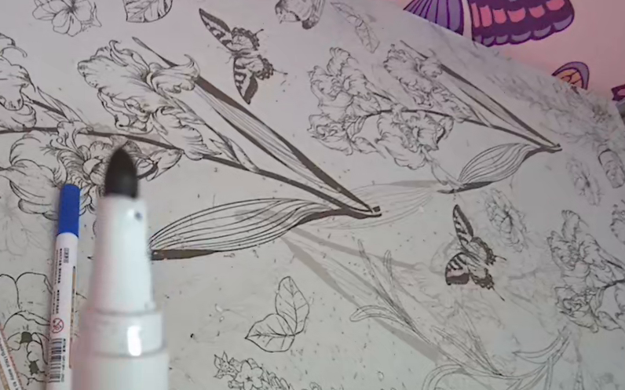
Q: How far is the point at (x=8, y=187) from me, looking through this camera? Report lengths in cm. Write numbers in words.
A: thirty centimetres
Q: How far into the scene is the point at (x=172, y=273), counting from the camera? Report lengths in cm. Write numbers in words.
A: thirty-four centimetres
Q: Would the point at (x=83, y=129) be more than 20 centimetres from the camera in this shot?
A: yep
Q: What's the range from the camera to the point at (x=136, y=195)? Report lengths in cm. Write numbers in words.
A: six centimetres
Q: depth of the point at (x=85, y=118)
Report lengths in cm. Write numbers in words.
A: thirty-six centimetres
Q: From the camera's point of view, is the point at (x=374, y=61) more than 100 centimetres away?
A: nope
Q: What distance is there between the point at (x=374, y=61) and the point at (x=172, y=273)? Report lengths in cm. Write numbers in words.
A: thirty-six centimetres
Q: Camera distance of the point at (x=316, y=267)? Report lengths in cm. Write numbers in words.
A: forty-three centimetres
